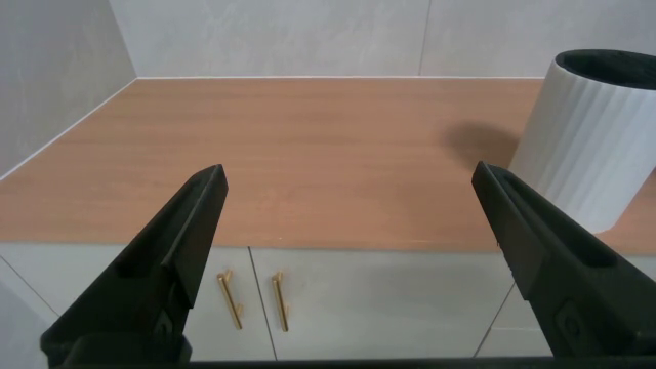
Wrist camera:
Depth estimate for the spot at pixel [25, 350], please. Reply in plain English.
It's 61.7 cm away.
How far is the spot at pixel [407, 112] beyond the spot at pixel [444, 222] as seen from the camera? Reply in plain English.
27.5 cm.
Depth reading at the spot at pixel [101, 58]? Reply in plain English.
Roughly 77.9 cm.
depth of the spot at pixel [472, 37]
Reply in plain English.
I'd say 83.4 cm.
Depth reading at the spot at pixel [4, 157]? Reply in plain English.
Its depth is about 58.0 cm.
Distance of the spot at pixel [384, 172] from the lens? Reply in plain English.
I'd say 55.4 cm.
Length of the straight line joining the spot at pixel [444, 222] and the spot at pixel [4, 157]? Reply in plain English.
approx 74.7 cm
